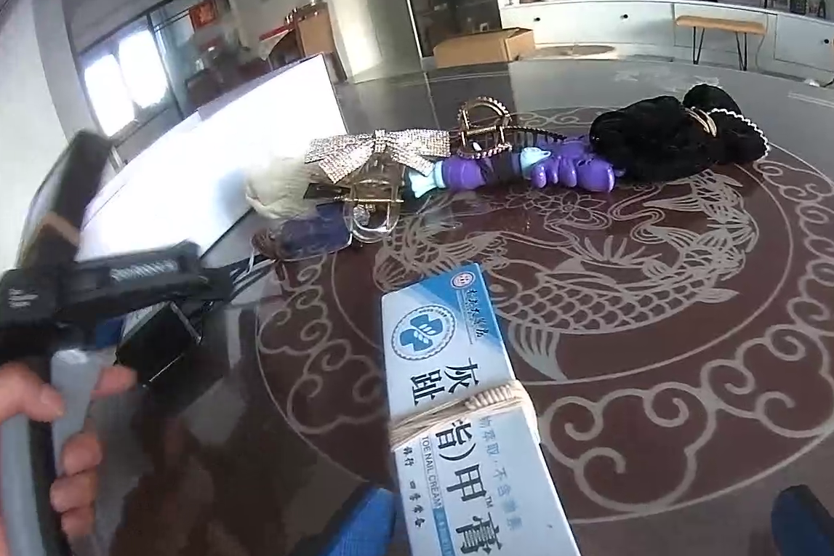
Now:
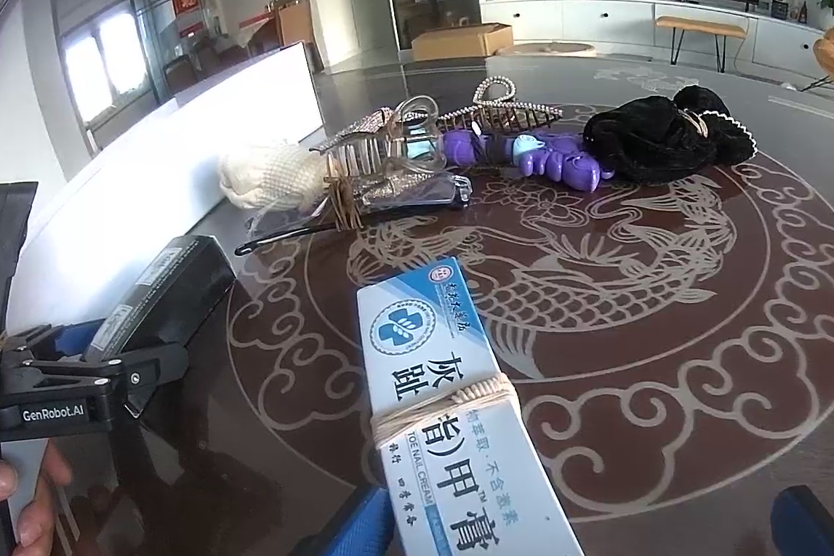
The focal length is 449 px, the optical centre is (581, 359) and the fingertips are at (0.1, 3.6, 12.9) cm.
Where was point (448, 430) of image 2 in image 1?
[460, 436]
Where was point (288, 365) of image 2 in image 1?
[316, 371]
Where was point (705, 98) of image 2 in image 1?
[714, 96]
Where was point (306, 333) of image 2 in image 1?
[334, 339]
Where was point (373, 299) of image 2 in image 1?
[396, 305]
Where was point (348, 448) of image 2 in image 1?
[375, 451]
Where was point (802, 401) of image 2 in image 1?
[825, 399]
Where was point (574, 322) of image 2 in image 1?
[598, 324]
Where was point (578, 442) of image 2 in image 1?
[600, 443]
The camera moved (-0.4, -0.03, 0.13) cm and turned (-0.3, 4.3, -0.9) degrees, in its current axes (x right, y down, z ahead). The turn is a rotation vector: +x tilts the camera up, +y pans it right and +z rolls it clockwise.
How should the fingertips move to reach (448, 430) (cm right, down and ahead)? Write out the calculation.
Match in image 1: (460, 436)
Lens distortion: too large to triangulate
Depth ≈ 11.5 cm
Right of the camera = (x − centre x) × depth / focal length = (448 − 581) × 11.5 / 449 = -3.4 cm
Down from the camera = (y − centre y) × depth / focal length = (430 − 359) × 11.5 / 449 = 1.8 cm
Offset = (right, down, depth) − fingertips = (-3.4, 1.8, 11.5) − (0.1, 3.6, 12.9) = (-3.5, -1.8, -1.4) cm
Between the fingers? no
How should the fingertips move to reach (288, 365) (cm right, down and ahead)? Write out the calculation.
Match in image 1: (316, 371)
Lens distortion: too large to triangulate
Depth ≈ 16.3 cm
Right of the camera ≈ -12.6 cm
Down from the camera ≈ 0.3 cm
Offset = (right, down, depth) − fingertips = (-12.6, 0.3, 16.3) − (0.1, 3.6, 12.9) = (-12.7, -3.3, 3.4) cm
Between the fingers? no
